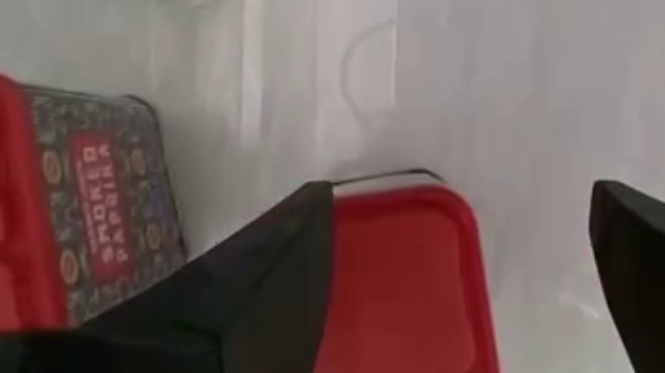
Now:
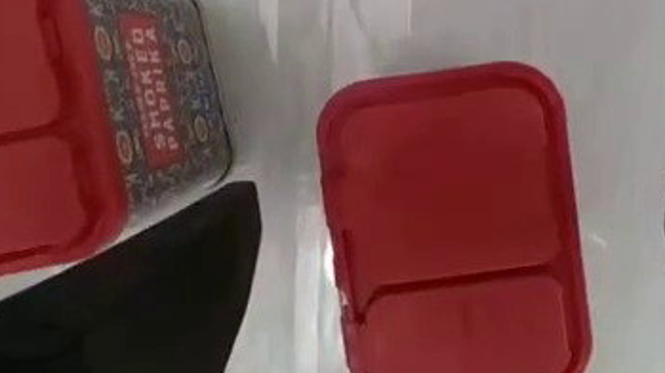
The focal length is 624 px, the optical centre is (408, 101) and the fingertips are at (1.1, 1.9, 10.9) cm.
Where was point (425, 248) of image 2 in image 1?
[348, 363]
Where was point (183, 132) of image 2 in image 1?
[134, 242]
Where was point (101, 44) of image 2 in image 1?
[50, 169]
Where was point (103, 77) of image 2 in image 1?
[50, 200]
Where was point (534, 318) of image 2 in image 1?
out of view
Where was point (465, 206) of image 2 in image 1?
[385, 322]
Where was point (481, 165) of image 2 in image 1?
[399, 283]
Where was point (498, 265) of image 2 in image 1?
out of view
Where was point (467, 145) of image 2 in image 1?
[387, 264]
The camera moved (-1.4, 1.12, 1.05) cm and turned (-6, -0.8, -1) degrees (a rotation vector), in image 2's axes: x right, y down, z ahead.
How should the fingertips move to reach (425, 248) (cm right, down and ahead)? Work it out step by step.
Match in image 1: (348, 363)
Lens distortion: small
Without the rotation = (348, 363) rotated by (6, 0.8, 1) degrees = (355, 288)
Disparity in x = 355 − 425 = -70 px
Pixels from centre = 355 − 408 = -53 px
Depth = (focal length × move right − pixels from centre × move ahead) / disparity = (624 × (-1.4) − (-53) × 1.05) / (-70) = (-873.6 − (-55.65)) / (-70) = -817.95 / (-70) = 11.7 cm
Right of the camera = (x − centre x) × depth / focal length = (425 − 408) × 11.7 / 624 = 0.3 cm
Down from the camera = (y − centre y) × depth / focal length = (248 − 101) × 11.7 / 624 = 2.8 cm
From the fingertips = (right, down, depth) − fingertips = (0.3, 2.8, 11.7) − (1.1, 1.9, 10.9) = (-0.8, 0.9, 0.8) cm
Between the fingers? maybe
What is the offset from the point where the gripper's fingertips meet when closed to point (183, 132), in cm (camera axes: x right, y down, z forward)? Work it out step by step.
Match in image 1: (134, 242)
Lens distortion: small
Without the rotation = (134, 242) rotated by (6, 0.8, 1) degrees = (147, 169)
Disparity in y = 169 − 132 = 37 px
Pixels from centre = 169 − 101 = 68 px
Depth = (focal length × move down − pixels from centre × move ahead) / disparity = (624 × 1.12 − 68 × 1.05) / 37 = (698.88 − 71.4) / 37 = 627.48 / 37 = 17.0 cm
Right of the camera = (x − centre x) × depth / focal length = (183 − 408) × 17.0 / 624 = -6.1 cm
Down from the camera = (y − centre y) × depth / focal length = (132 − 101) × 17.0 / 624 = 0.8 cm
From the fingertips = (right, down, depth) − fingertips = (-6.1, 0.8, 17.0) − (1.1, 1.9, 10.9) = (-7.2, -1.1, 6.1) cm
Between the fingers? no
